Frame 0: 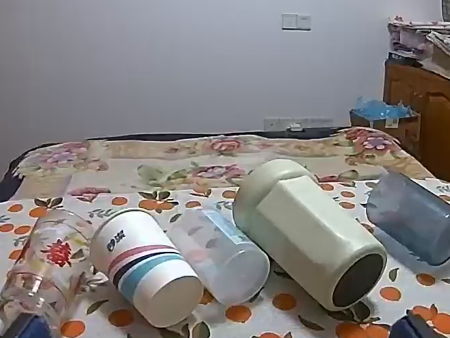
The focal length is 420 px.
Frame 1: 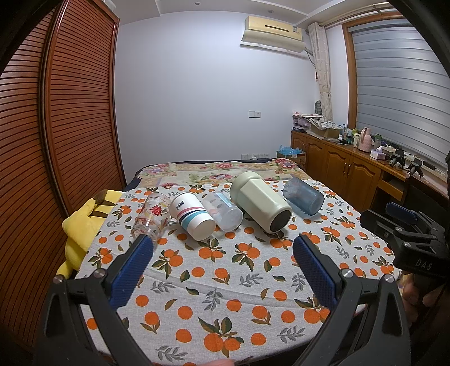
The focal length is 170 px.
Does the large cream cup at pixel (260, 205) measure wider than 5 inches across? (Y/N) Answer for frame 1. N.
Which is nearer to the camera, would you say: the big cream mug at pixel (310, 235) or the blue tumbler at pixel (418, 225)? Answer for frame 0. I'd say the big cream mug.
